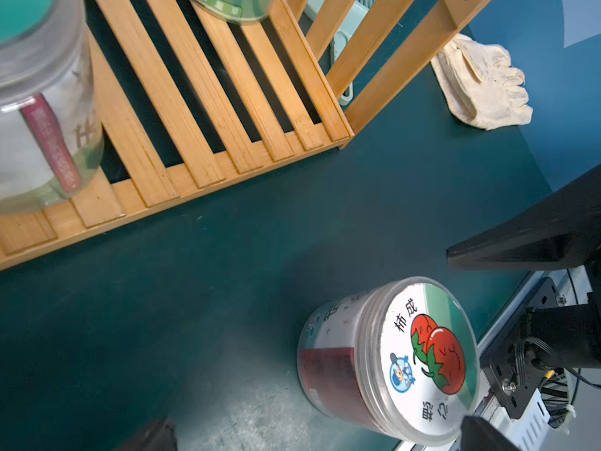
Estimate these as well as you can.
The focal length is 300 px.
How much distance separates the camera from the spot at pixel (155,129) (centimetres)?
20.4 centimetres
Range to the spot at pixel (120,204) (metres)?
0.167 metres
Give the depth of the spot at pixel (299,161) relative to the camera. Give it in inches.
10.1 inches
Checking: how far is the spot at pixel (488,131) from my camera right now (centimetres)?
43.0 centimetres
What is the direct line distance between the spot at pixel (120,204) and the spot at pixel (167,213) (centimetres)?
3.2 centimetres
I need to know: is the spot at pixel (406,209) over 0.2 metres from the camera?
yes
